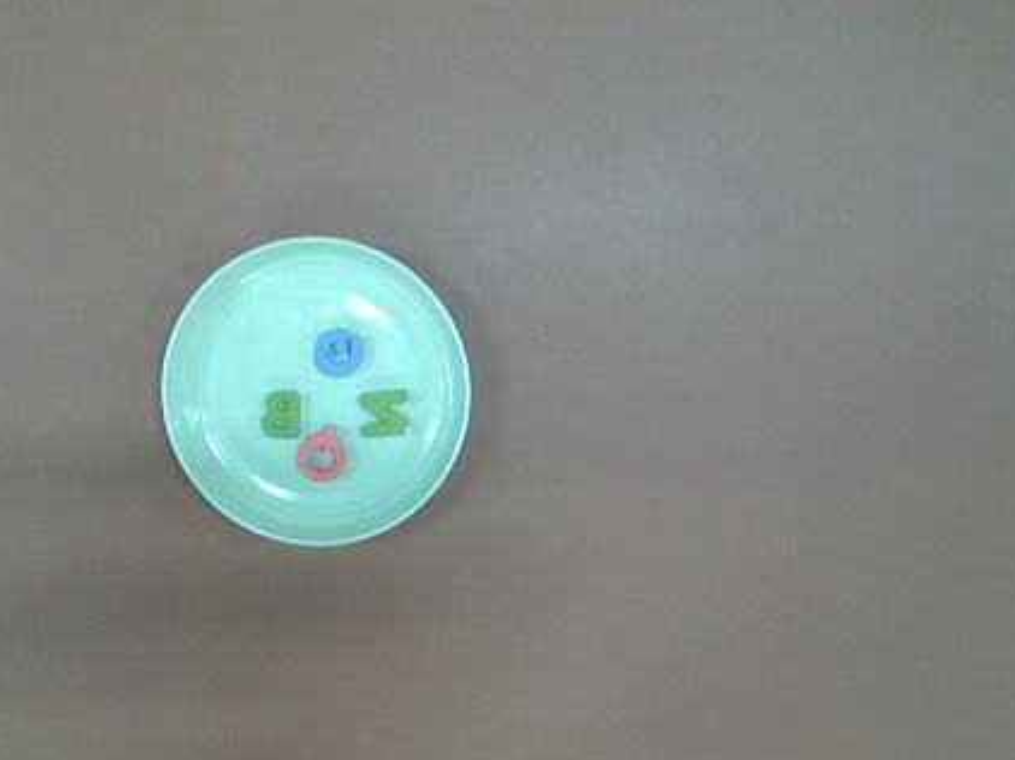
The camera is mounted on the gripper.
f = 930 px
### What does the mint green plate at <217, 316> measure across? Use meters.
It measures about 0.199 meters.

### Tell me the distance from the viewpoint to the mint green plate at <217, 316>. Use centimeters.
That's 60.6 centimeters.

